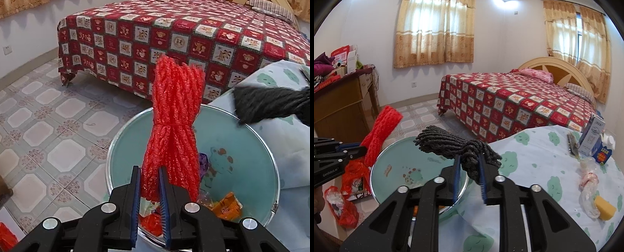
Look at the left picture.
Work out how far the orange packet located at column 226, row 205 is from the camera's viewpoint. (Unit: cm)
25.6 centimeters
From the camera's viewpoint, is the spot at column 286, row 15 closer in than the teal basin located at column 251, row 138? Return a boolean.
false
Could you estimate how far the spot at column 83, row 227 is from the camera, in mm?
61 millimeters
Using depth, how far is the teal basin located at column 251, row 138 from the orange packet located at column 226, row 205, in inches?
4.2 inches
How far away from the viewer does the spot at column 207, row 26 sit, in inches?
27.3 inches
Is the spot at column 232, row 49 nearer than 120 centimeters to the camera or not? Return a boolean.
true
